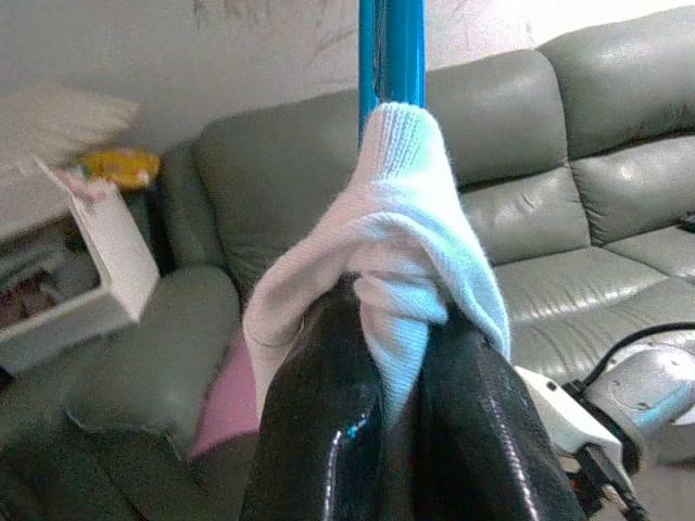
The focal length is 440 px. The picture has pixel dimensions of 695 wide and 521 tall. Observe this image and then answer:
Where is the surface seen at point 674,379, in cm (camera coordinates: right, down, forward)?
(20.4, 7.5, 27.7)

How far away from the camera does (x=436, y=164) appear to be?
73mm

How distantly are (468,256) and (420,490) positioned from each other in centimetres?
3.5

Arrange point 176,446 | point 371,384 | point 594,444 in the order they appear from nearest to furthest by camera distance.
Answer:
point 371,384 < point 594,444 < point 176,446

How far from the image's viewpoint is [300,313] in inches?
3.22

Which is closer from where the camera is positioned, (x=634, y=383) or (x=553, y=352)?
(x=634, y=383)

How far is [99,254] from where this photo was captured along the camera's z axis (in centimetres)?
85.1

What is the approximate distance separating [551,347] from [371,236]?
35.07 inches

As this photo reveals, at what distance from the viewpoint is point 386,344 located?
65 millimetres

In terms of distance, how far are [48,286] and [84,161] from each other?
345mm

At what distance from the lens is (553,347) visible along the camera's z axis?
852 mm

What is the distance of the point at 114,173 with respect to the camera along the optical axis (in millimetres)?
1079

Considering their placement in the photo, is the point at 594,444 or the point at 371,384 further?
the point at 594,444

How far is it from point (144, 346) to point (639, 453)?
83.4cm

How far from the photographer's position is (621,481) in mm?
235

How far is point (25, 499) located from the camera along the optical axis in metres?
0.822

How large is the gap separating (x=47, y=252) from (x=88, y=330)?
0.698 ft

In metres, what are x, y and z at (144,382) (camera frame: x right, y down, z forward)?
(-0.369, 0.220, 0.791)

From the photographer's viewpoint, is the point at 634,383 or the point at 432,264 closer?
the point at 432,264

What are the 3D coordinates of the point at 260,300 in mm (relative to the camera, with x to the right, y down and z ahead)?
(-17, 8, 84)

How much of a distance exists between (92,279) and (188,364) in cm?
28.1

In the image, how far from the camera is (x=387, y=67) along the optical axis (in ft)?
0.309

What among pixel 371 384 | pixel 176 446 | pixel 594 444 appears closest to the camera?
pixel 371 384
